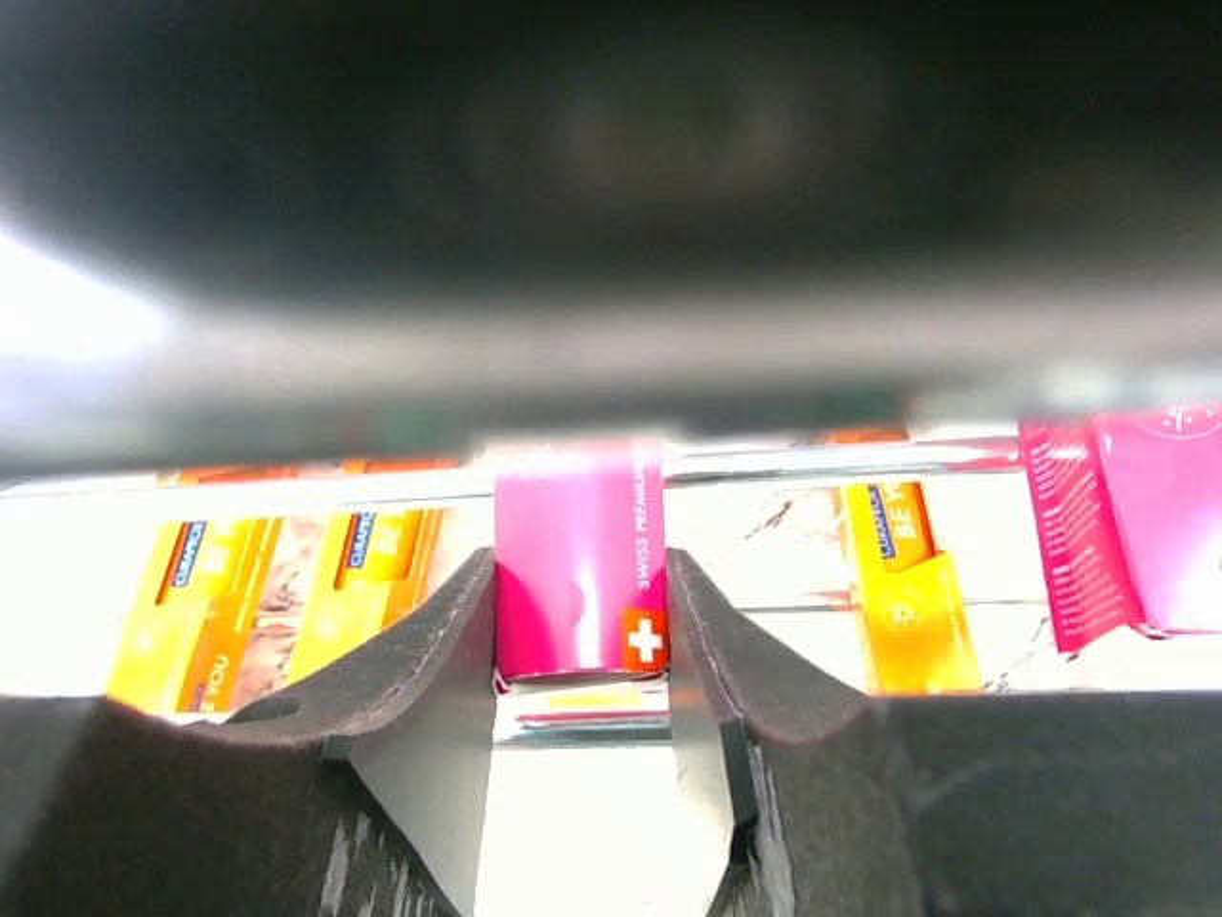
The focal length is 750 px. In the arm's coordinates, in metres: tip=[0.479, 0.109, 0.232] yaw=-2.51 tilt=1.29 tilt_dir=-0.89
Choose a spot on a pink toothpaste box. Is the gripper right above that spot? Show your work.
Pink toothpaste box: at (579, 507)
Going straight down, the gripper lands at: (585, 561)
Error right in the image ≈ 0.002 m
Error up in the image ≈ 0.005 m
Image right, in the arm's axes = (cos(yaw), sin(yaw)) = (cos(-2.51), sin(-2.51)) = (-0.807, -0.590)
Image up, in the arm's axes = (-sin(yaw), cos(yaw)) = (0.590, -0.807)
Move = error right × image right + error up × image up = 0.002 × (-0.807, -0.590) + 0.005 × (0.590, -0.807) = (0.001, -0.005) m
Target = tip + move = (0.479, 0.109) + (0.001, -0.005) = (0.480, 0.104) m
Length of the move = √(0.001² + (-0.005)²) = 0.005 m
Lined up (within 0.02 m)? 0.005 < 0.02, so yes
